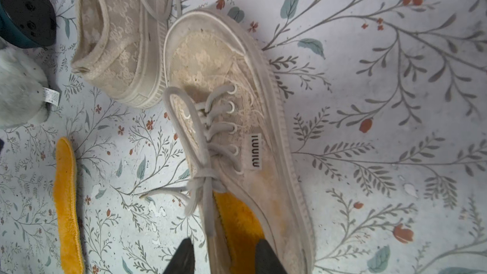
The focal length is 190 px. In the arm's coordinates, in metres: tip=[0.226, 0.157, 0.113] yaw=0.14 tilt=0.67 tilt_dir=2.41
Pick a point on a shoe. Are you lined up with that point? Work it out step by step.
Shoe: pixel (123, 1)
Spot straight below the gripper: (275, 200)
Gap right in the picture: about -0.131 m
Gap up in the picture: about 0.183 m
Picture right, in the arm's axes = (cos(yaw), sin(yaw)) = (cos(0.14), sin(0.14)) = (0.990, 0.140)
Picture up, in the arm's axes = (-sin(yaw), cos(yaw)) = (-0.140, 0.990)
Move = gap right * picture right + gap up * picture up = -0.131 * (0.990, 0.140) + 0.183 * (-0.140, 0.990) = (-0.155, 0.163) m
Target = tip + move = (0.226, 0.157) + (-0.155, 0.163) = (0.071, 0.320) m
Length of the move = sqrt((-0.155)^2 + 0.163^2) = 0.225 m
Lined up (within 0.02 m)? 0.225 >= 0.02, so no
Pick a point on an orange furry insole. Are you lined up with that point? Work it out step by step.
Orange furry insole: pixel (66, 162)
Spot straight below the gripper: (275, 200)
Gap right in the picture: about -0.343 m
Gap up in the picture: about 0.025 m
Picture right, in the arm's axes = (cos(yaw), sin(yaw)) = (cos(0.14), sin(0.14)) = (0.990, 0.140)
Picture up, in the arm's axes = (-sin(yaw), cos(yaw)) = (-0.140, 0.990)
Move = gap right * picture right + gap up * picture up = -0.343 * (0.990, 0.140) + 0.025 * (-0.140, 0.990) = (-0.343, -0.023) m
Target = tip + move = (0.226, 0.157) + (-0.343, -0.023) = (-0.117, 0.134) m
Length of the move = sqrt((-0.343)^2 + (-0.023)^2) = 0.344 m
Lined up (within 0.02 m)? 0.344 >= 0.02, so no
